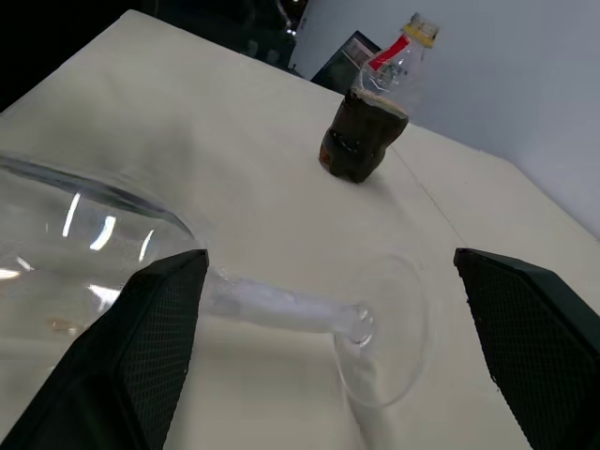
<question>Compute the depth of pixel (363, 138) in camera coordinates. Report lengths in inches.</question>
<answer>Somewhere near 13.2 inches.</answer>
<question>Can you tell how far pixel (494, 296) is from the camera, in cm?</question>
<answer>I'd estimate 8.3 centimetres.</answer>
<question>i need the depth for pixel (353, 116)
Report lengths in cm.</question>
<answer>Around 32.7 centimetres.</answer>
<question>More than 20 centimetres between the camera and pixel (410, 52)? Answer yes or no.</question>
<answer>yes</answer>
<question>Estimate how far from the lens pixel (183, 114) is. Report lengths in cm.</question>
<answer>The camera is 33.7 centimetres from pixel (183, 114).</answer>
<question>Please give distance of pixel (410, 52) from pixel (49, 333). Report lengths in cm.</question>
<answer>Estimated: 30.8 centimetres.</answer>
